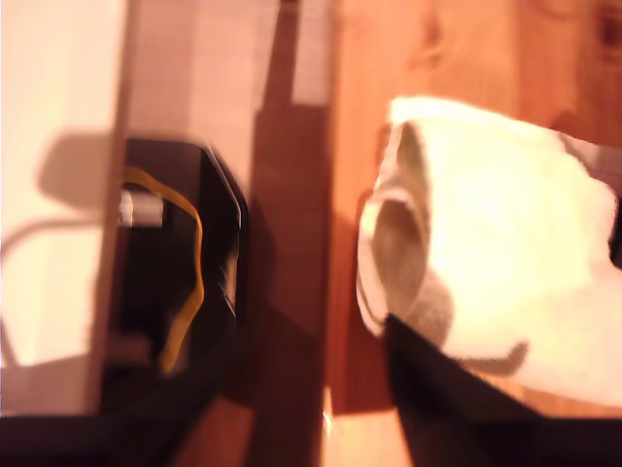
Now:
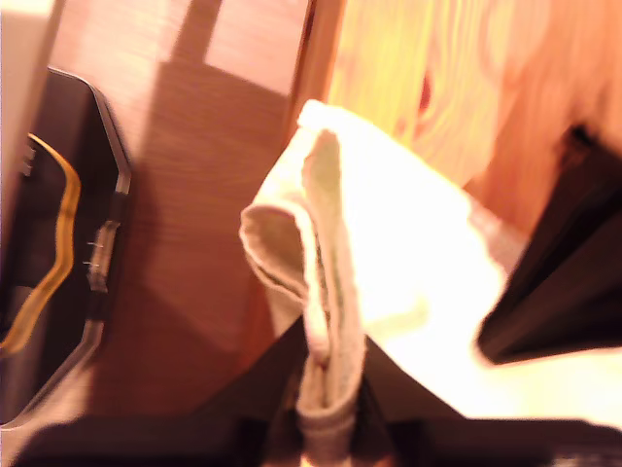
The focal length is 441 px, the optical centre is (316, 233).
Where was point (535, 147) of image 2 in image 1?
[566, 52]
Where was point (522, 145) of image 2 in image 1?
[550, 53]
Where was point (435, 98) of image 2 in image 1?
[446, 31]
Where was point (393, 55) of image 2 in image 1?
[396, 5]
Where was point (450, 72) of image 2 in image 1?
[456, 5]
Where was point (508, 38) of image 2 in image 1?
out of view
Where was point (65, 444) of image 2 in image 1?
on the gripper
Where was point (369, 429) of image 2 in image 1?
on the gripper
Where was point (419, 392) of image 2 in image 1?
on the gripper
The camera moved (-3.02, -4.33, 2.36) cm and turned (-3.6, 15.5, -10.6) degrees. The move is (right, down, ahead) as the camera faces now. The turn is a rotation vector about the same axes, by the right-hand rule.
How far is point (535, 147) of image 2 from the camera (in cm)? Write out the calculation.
Match in image 1: (566, 52)
Lens distortion: small
Without the rotation = (566, 52) rotated by (3.6, -15.5, 10.6) degrees = (458, 76)
Disparity in x = 458 − 535 = -77 px
Pixels from centre = 458 − 316 = 142 px
Depth = (focal length × move right − pixels from centre × move ahead) / disparity = (441 × (-3.02) − 142 × 2.36) / (-77) = (-1331.82 − 335.12) / (-77) = -1666.94 / (-77) = 21.6 cm
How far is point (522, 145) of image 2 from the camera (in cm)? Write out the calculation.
Match in image 1: (550, 53)
Lens distortion: small
Without the rotation = (550, 53) rotated by (3.6, -15.5, 10.6) degrees = (445, 73)
Disparity in x = 445 − 522 = -77 px
Pixels from centre = 445 − 316 = 129 px
Depth = (focal length × move right − pixels from centre × move ahead) / disparity = (441 × (-3.02) − 129 × 2.36) / (-77) = (-1331.82 − 304.44) / (-77) = -1636.26 / (-77) = 21.3 cm
